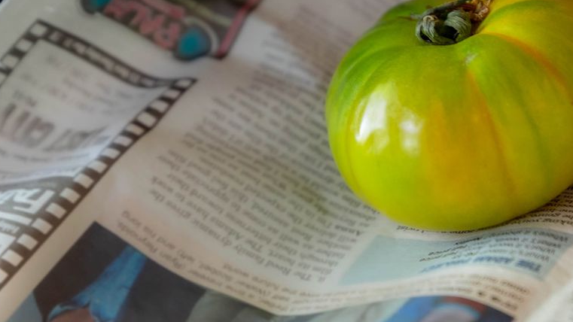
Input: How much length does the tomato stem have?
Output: 0.9in
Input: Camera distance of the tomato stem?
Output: 13.5in
